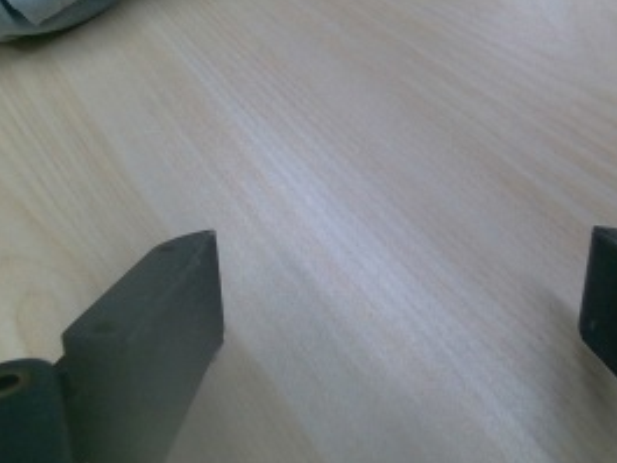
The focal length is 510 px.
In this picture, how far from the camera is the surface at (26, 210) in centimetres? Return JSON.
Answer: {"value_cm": 14.4}
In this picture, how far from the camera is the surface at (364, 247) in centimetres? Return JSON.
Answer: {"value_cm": 12.3}
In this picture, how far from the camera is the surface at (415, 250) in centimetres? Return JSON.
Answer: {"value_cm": 12.0}
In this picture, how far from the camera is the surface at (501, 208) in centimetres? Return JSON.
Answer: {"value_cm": 12.3}
